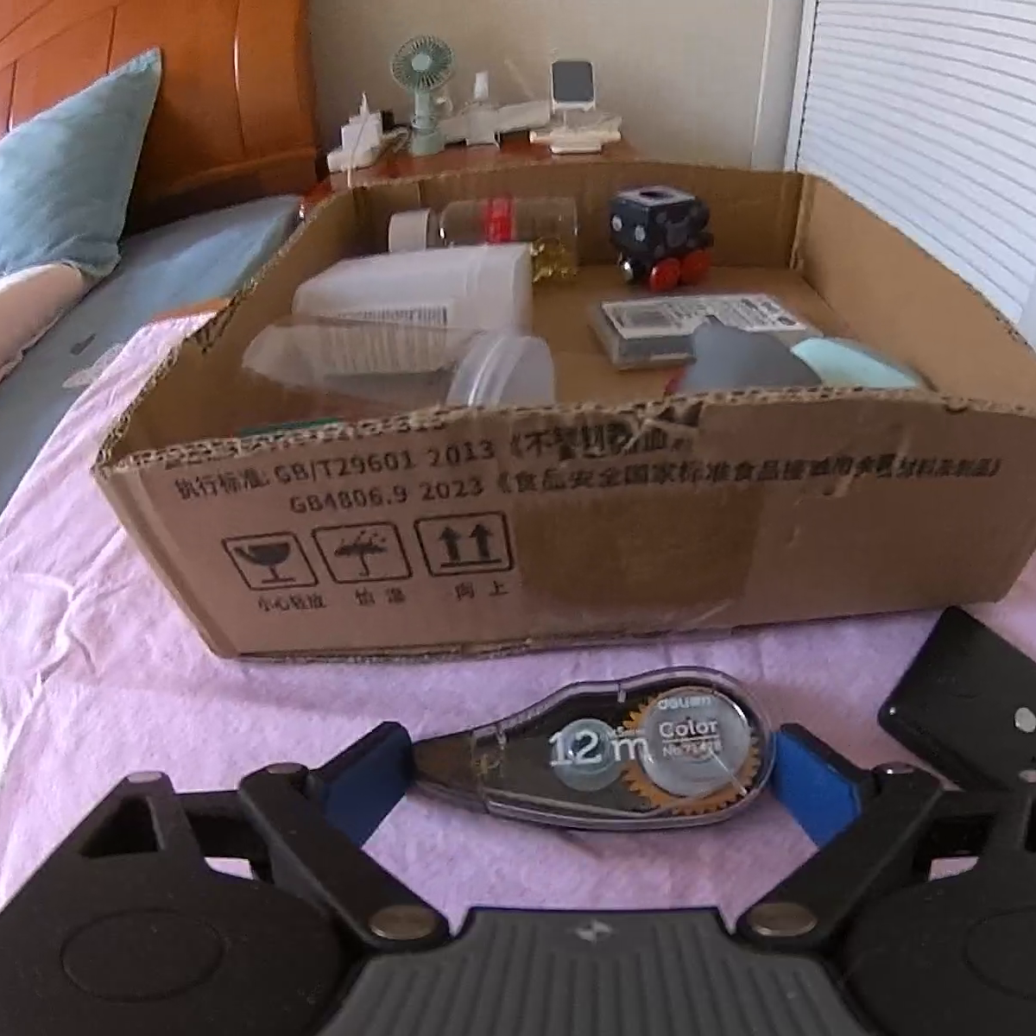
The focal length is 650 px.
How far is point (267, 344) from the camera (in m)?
0.17
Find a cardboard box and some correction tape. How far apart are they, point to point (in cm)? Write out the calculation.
Cardboard box: at (773, 536), depth ≈ 14.3 cm
Correction tape: at (626, 761), depth ≈ 13.6 cm
Gap across the image ≈ 6.0 cm
Depth gap = 14.3 − 13.6 = 0.7 cm
Straight-line distance = √(gap across the image² + depth gap²) = √(6.0² + 0.7²) = 6.0 cm
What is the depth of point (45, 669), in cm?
16.1
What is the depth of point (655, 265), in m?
0.28
